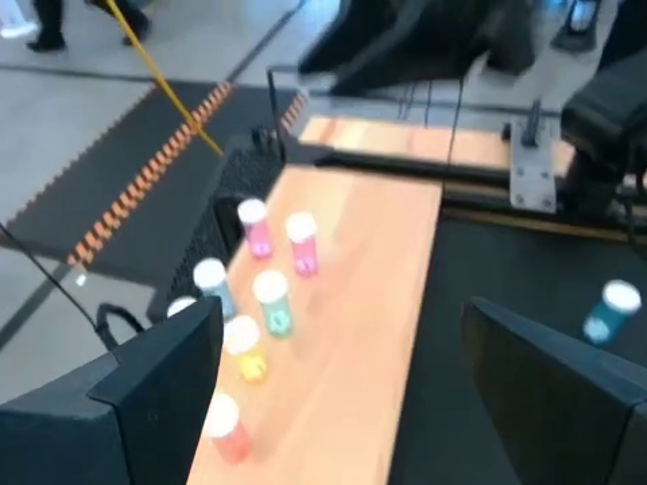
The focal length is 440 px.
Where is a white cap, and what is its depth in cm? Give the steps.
Location: (268, 283)
Edge pixels: (255, 293), (284, 279)
Size in pixels = sqrt((284 - 255)**2 + (293 - 279)**2) = 32 px
True size ~ 2.6 cm
Depth = focal length * true size / size in pixels = 440 * 2.6 / 32 = 35.8 cm
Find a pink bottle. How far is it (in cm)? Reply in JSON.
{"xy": [251, 208], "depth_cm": 42.1}
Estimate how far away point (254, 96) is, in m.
2.525
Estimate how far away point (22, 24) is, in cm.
357.4
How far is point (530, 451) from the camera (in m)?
0.079
